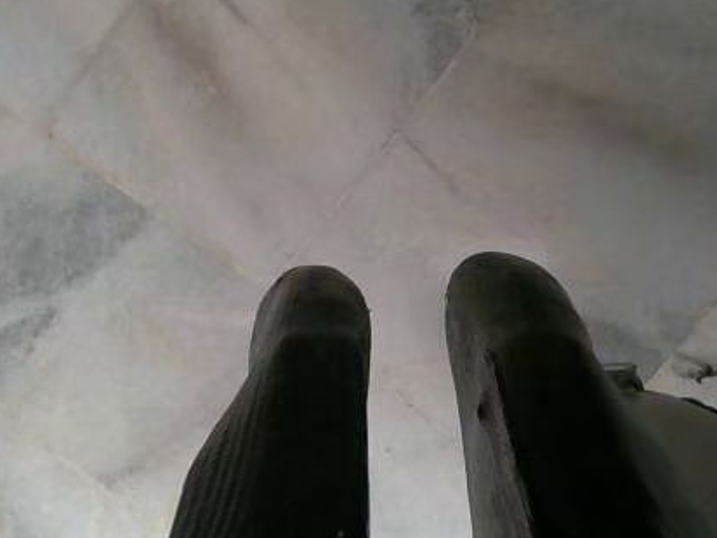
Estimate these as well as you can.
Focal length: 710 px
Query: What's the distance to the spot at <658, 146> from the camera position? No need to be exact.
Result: 25in
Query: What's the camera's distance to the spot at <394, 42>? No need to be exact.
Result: 26in
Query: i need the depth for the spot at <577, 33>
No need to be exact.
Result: 26in
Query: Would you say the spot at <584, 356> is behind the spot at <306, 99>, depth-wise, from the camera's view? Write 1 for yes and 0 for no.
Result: 0
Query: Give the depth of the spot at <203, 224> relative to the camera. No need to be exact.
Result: 27in
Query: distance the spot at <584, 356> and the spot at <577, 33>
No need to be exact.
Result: 25in
